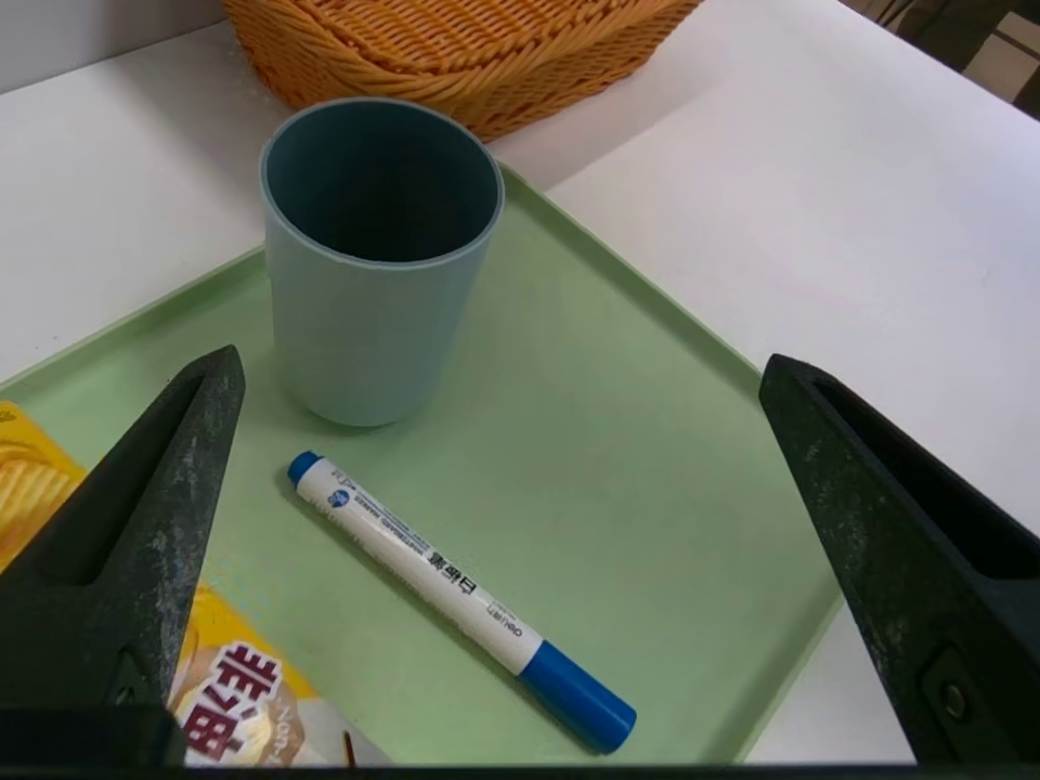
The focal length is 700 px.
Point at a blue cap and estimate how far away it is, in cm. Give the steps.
Location: (579, 700)
Opposite edges: (529, 662), (625, 738)
Size in pixels = sqrt((625 - 529)**2 + (738 - 662)**2) = 122 px
Real size ~ 3.8 cm
Distance = focal length * real size / size in pixels = 700 * 3.8 / 122 = 21.8 cm
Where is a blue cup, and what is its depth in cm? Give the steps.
Location: (381, 174)
Opposite edges: (376, 98), (397, 419)
Size in pixels = sqrt((397 - 376)**2 + (419 - 98)**2) = 322 px
Real size ~ 11.3 cm
Distance = focal length * real size / size in pixels = 700 * 11.3 / 322 = 24.6 cm
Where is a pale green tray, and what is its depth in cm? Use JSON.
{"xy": [583, 469], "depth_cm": 28.6}
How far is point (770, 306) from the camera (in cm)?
35.5
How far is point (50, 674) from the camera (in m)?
0.06
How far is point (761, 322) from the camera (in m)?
0.35
